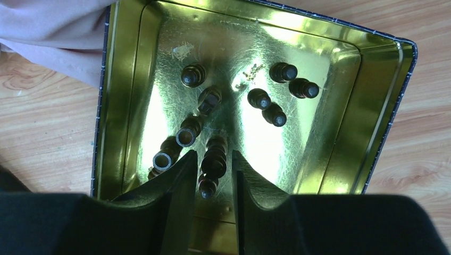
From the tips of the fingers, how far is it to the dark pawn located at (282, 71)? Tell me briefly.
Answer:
Around 7 centimetres to the dark pawn located at (282, 71).
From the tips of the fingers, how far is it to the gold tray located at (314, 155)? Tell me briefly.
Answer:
Around 10 centimetres to the gold tray.
